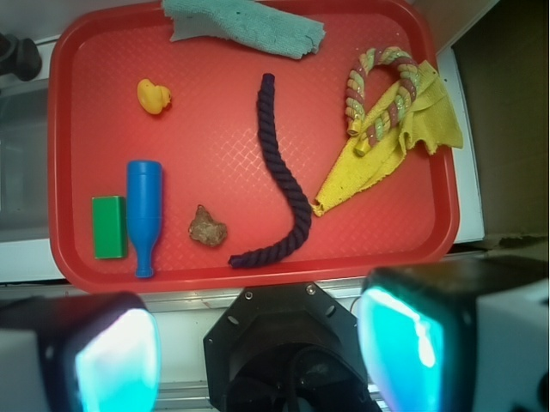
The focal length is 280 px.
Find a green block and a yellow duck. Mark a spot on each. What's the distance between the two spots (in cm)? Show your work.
Green block: pixel (108, 226), depth ≈ 26.9 cm
Yellow duck: pixel (155, 95), depth ≈ 26.3 cm
Difference in the image plane ≈ 13.2 cm
Depth difference = 26.9 − 26.3 = 0.6 cm
Distance = √(difference in the image plane² + depth difference²) = √(13.2² + 0.6²) = 13.2 cm
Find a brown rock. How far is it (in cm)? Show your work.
Position in the image: (206, 227)
Opposite edges: (193, 219), (222, 243)
Size in the image = √((222 − 193)² + (243 − 219)²) = 38 px
True size ≈ 3.4 cm
Distance from the camera = focal length × true size / size in the image = 280 × 3.4 / 38 = 25.1 cm
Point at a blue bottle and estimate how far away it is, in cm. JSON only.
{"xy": [143, 215], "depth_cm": 25.5}
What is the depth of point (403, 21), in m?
0.284
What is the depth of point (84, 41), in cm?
28.8
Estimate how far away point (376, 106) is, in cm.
27.1
